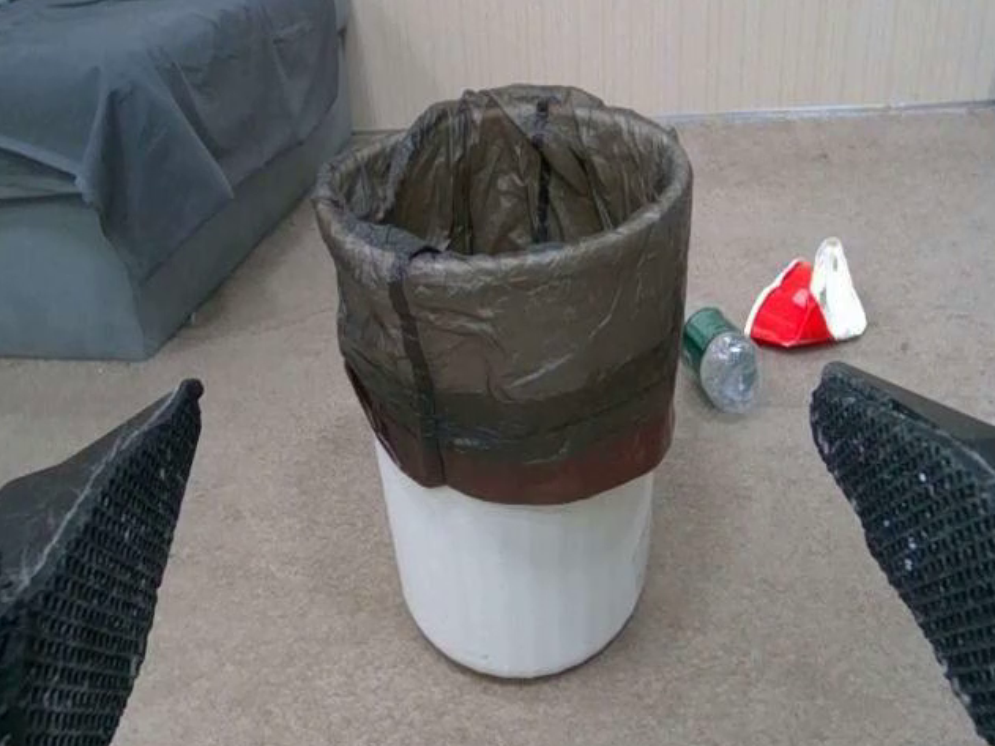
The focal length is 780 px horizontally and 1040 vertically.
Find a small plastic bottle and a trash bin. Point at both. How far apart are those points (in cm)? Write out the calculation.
Small plastic bottle: at (721, 357), depth ≈ 78.3 cm
Trash bin: at (513, 373), depth ≈ 43.5 cm
Difference in the image plane ≈ 23.8 cm
Depth difference = 78.3 − 43.5 = 34.8 cm
Distance = √(difference in the image plane² + depth difference²) = √(23.8² + 34.8²) = 42.2 cm
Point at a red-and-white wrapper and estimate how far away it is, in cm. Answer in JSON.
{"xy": [808, 300], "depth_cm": 87.7}
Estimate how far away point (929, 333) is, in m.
0.871
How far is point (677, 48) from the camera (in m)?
1.494
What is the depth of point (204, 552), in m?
0.701
